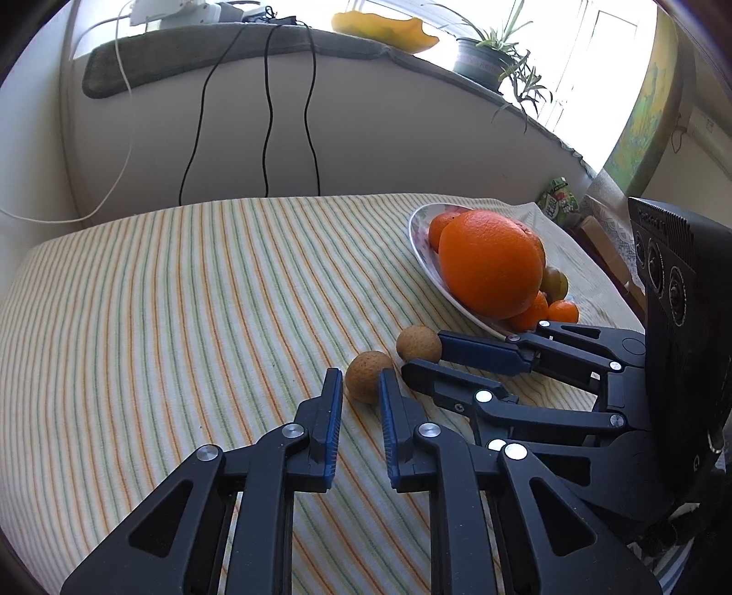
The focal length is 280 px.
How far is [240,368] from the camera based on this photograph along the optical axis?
13.7cm

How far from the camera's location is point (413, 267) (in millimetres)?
232

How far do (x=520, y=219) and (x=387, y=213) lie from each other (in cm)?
26.3

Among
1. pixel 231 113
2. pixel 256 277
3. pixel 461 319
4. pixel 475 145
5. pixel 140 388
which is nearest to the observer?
pixel 140 388

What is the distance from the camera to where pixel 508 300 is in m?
0.15

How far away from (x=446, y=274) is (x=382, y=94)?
14.16 inches

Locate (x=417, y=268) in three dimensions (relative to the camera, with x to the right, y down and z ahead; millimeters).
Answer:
(47, -30, 231)

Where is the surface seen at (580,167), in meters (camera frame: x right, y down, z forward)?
(0.841, -0.521, 0.734)

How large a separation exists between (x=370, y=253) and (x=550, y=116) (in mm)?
2243

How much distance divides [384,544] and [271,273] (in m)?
0.18

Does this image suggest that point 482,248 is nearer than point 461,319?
Yes

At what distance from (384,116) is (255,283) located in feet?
1.24

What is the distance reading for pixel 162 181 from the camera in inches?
11.28

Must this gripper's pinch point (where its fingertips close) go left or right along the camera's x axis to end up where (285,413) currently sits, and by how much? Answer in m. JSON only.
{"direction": "left", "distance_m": 0.037}

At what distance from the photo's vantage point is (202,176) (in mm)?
316

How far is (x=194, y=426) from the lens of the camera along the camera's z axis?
0.11 meters

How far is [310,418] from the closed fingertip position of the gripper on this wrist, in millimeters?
45

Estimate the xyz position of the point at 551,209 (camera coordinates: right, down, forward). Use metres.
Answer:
(0.638, -0.316, 0.744)

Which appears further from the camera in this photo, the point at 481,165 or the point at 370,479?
the point at 481,165

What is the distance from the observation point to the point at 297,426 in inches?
3.15

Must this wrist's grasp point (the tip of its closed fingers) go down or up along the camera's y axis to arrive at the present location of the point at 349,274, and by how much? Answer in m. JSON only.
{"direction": "up", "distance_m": 0.056}

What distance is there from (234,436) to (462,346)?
5.04 inches

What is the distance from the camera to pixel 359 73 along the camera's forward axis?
0.31m

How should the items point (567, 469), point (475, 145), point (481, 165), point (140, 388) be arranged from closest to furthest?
point (567, 469) < point (140, 388) < point (475, 145) < point (481, 165)

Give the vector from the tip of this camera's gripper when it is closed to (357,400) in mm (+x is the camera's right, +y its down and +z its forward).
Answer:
(-2, 16, 10)

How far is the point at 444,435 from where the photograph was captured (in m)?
0.07

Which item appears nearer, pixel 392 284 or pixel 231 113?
pixel 392 284
